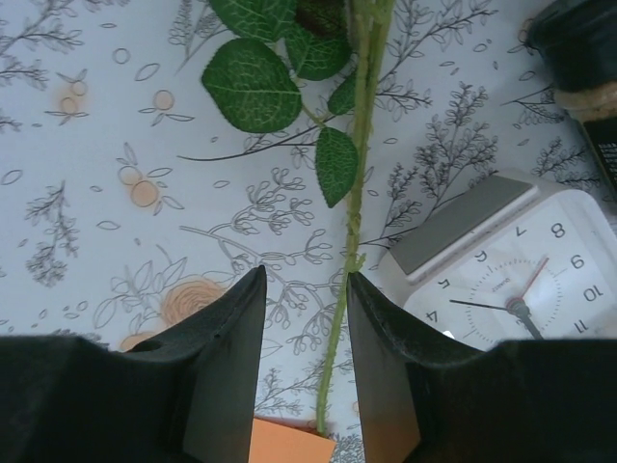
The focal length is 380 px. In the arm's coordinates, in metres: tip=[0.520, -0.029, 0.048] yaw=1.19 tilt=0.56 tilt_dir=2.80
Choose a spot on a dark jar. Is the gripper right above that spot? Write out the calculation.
Dark jar: at (573, 34)
Going straight down, the gripper lands at: (308, 249)
Error right in the picture: about 0.088 m
Error up in the picture: about 0.088 m
Picture right, in the arm's axes = (cos(yaw), sin(yaw)) = (cos(1.19), sin(1.19)) = (0.372, 0.928)
Picture up, in the arm's axes = (-sin(yaw), cos(yaw)) = (-0.928, 0.372)
Move = error right * picture right + error up * picture up = 0.088 * (0.372, 0.928) + 0.088 * (-0.928, 0.372) = (-0.049, 0.114) m
Target = tip + move = (0.520, -0.029) + (-0.049, 0.114) = (0.471, 0.085) m
Length of the move = sqrt((-0.049)^2 + 0.114^2) = 0.124 m
Lined up (within 0.02 m)? 0.124 >= 0.02, so no
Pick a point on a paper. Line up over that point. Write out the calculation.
Paper: at (275, 443)
Going straight down, the gripper lands at: (308, 249)
Error right in the picture: about -0.018 m
Error up in the picture: about -0.121 m
Picture right, in the arm's axes = (cos(yaw), sin(yaw)) = (cos(1.19), sin(1.19)) = (0.372, 0.928)
Picture up, in the arm's axes = (-sin(yaw), cos(yaw)) = (-0.928, 0.372)
Move = error right * picture right + error up * picture up = -0.018 * (0.372, 0.928) + (-0.121) * (-0.928, 0.372) = (0.106, -0.062) m
Target = tip + move = (0.520, -0.029) + (0.106, -0.062) = (0.626, -0.091) m
Length of the move = sqrt(0.106^2 + (-0.062)^2) = 0.123 m
Lined up already (within 0.02 m)? 0.123 >= 0.02, so no
